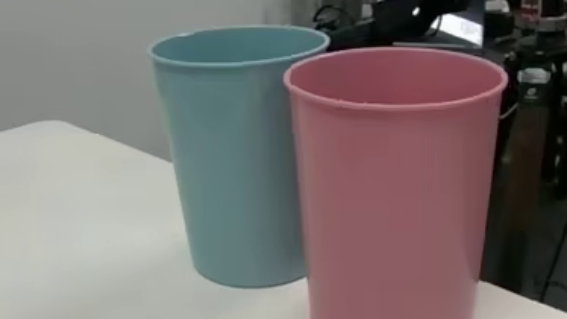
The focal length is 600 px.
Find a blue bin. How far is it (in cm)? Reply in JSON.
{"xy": [228, 111], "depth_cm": 49.6}
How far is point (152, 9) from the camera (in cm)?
169.1
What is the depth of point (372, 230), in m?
0.426
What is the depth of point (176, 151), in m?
0.543
